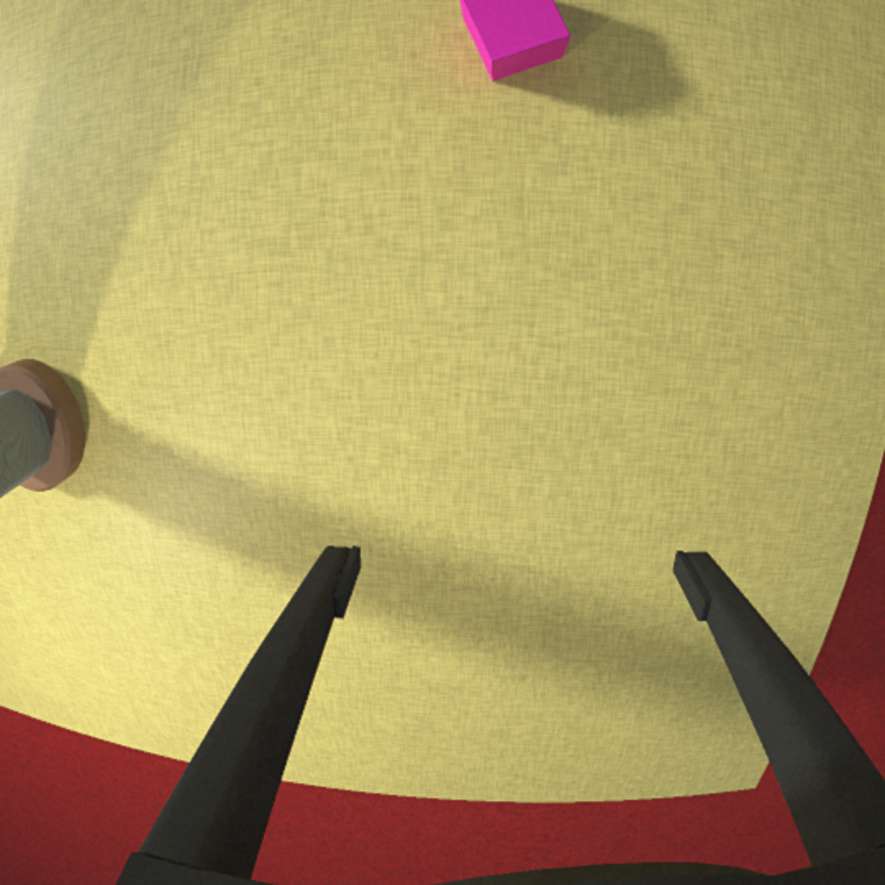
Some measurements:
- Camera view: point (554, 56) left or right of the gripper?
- right
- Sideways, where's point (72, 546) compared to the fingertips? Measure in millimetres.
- 309 mm left
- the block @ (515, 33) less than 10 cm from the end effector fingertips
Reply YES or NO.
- NO
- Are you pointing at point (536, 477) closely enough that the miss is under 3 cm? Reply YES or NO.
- NO
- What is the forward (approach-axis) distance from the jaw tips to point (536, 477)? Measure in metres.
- 0.191 m
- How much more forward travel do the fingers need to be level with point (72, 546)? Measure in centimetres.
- 20.2 cm
